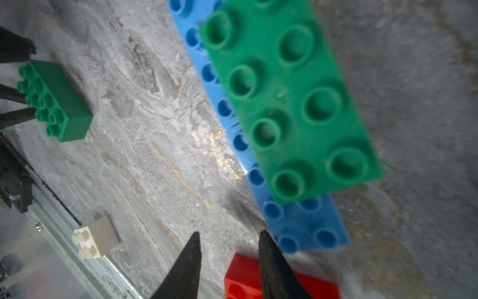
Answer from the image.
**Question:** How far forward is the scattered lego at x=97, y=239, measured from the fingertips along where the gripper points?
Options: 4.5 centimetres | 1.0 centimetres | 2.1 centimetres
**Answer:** 4.5 centimetres

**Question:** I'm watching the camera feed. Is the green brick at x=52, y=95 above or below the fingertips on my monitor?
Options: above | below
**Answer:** above

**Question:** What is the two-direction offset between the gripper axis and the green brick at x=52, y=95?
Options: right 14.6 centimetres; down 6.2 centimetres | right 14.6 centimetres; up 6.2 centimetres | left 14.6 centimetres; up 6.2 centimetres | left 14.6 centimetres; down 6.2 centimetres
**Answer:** left 14.6 centimetres; up 6.2 centimetres

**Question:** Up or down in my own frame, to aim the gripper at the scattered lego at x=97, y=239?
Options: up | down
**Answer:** down

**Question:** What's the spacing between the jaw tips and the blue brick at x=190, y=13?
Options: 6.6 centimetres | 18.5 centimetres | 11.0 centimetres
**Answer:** 11.0 centimetres

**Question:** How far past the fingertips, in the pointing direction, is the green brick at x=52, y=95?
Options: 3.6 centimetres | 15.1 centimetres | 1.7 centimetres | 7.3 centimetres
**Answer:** 7.3 centimetres

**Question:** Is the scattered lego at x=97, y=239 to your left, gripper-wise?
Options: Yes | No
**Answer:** Yes

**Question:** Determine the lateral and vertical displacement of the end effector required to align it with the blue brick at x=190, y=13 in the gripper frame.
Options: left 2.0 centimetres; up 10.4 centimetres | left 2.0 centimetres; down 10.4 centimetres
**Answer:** left 2.0 centimetres; up 10.4 centimetres

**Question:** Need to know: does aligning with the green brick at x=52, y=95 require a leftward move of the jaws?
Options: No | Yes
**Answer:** Yes

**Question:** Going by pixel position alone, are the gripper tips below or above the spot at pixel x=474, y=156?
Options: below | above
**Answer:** below

